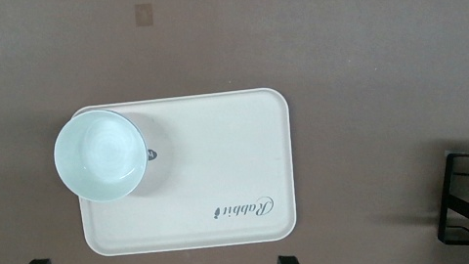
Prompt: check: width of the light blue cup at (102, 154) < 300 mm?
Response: Yes.

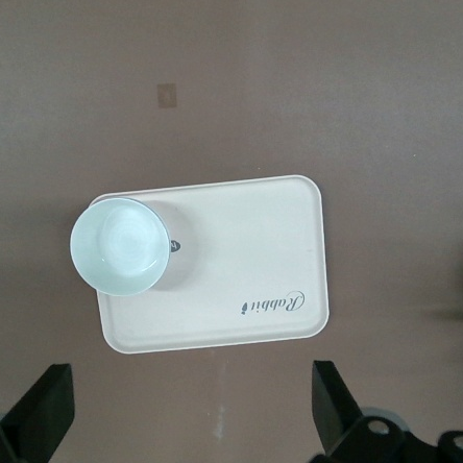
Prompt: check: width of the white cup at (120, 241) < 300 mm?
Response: Yes.

